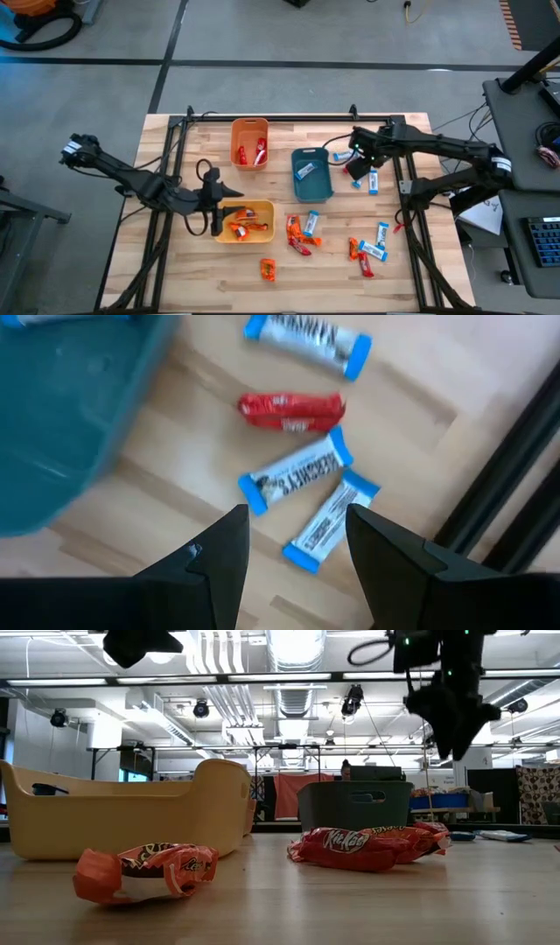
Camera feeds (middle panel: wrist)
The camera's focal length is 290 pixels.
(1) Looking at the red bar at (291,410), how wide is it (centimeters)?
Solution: 2.8 centimeters
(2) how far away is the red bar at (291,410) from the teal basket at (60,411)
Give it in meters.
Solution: 0.180 meters
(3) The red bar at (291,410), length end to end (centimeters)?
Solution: 7.8 centimeters
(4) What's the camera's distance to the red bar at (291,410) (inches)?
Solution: 8.3 inches
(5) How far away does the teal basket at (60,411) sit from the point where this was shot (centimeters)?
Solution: 21.9 centimeters
